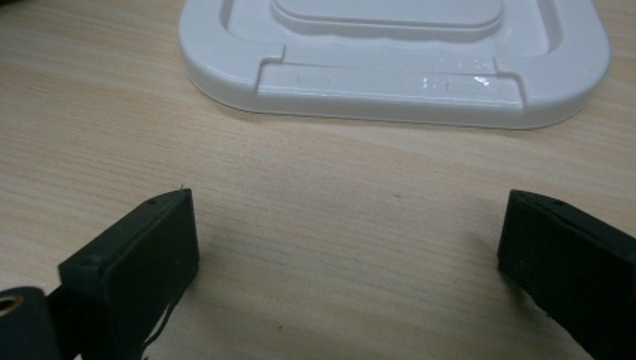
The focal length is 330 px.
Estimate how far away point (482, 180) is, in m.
0.111
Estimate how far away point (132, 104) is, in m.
0.126
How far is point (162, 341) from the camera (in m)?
0.088
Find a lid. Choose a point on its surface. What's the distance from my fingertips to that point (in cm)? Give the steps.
Where the fingertips would meet: at (342, 204), depth ≈ 11.2 cm
Lid: at (390, 60), depth ≈ 12.6 cm
Forward = object depth - fingertip depth = 12.6 - 11.2 = 1.4 cm
Right of the fingertips ≈ 2.0 cm
Down from the fingertips ≈ -5.5 cm
Total distance = sqrt(forward^2 + right^2 + down^2) = sqrt(1.4^2 + 2.0^2 + (-5.5)^2) = 6.0 cm
